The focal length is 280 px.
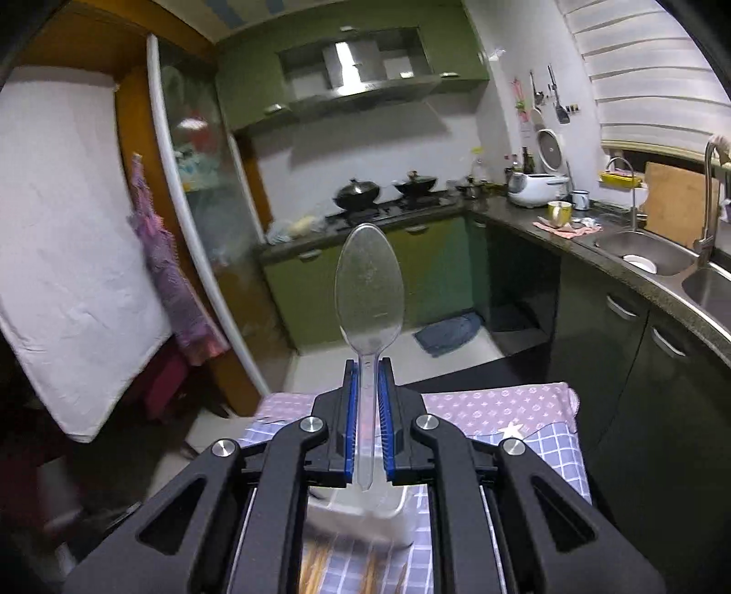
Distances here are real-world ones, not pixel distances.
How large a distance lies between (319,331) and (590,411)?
5.418 feet

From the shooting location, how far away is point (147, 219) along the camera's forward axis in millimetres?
944

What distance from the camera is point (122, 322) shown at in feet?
2.70

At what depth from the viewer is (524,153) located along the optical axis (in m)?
1.32

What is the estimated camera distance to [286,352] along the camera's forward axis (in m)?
1.81

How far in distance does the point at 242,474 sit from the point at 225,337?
4.513 ft

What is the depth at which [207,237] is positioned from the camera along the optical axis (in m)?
1.15

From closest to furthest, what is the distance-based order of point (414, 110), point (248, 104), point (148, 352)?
point (148, 352), point (248, 104), point (414, 110)

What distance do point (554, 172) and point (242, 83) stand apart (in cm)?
194.8

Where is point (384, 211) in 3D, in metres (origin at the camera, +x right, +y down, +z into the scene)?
(0.140, -0.587, 1.761)

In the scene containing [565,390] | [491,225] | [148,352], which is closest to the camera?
[565,390]

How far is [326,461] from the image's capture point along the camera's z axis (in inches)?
2.74

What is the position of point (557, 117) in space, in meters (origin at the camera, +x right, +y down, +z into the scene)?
(1.043, -0.991, 0.997)

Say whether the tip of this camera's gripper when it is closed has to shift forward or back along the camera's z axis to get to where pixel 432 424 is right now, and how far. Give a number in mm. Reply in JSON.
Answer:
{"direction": "back", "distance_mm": 50}

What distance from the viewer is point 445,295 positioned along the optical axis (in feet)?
5.97

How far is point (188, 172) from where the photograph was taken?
1035 mm

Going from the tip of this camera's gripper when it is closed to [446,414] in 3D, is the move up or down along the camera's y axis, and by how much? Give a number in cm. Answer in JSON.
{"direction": "down", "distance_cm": 15.6}

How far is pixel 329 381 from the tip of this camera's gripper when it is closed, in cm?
164.8

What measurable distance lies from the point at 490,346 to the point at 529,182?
989 millimetres

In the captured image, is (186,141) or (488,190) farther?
(488,190)

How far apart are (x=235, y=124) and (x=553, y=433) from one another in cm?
205.4

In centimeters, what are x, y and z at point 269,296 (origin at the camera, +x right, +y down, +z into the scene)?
(-60.5, -3.6, 174.9)

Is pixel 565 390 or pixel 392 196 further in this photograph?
pixel 392 196

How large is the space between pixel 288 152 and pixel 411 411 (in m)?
2.18

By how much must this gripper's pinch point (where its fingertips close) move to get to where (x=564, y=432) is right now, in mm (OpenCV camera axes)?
(312, 166, 192)

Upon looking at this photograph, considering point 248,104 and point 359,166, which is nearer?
point 248,104

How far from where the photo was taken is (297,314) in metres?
1.84
